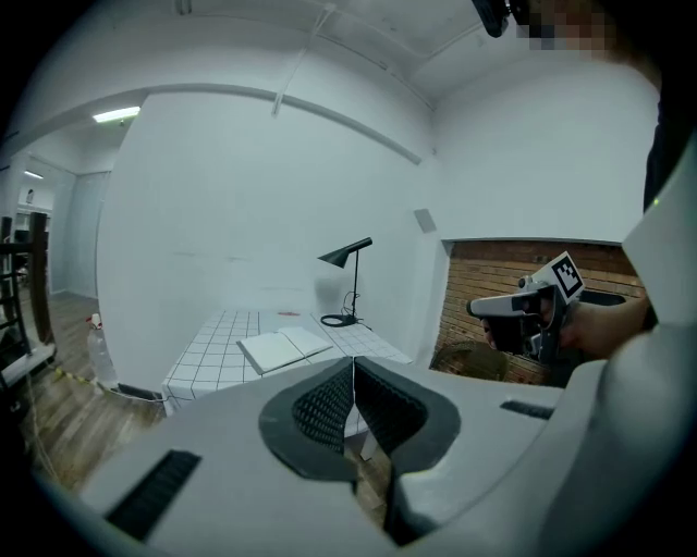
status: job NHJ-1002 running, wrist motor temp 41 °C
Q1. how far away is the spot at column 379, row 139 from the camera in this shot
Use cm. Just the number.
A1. 110.9

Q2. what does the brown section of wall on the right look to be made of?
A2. Brick

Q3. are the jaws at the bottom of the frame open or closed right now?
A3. Closed, tips touching

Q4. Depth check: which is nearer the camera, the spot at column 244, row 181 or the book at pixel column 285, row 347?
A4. book at pixel column 285, row 347

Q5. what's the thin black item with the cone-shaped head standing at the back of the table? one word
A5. Lamp

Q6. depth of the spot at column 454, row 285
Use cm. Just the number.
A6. 133.0

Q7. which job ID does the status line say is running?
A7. NHJ-1002

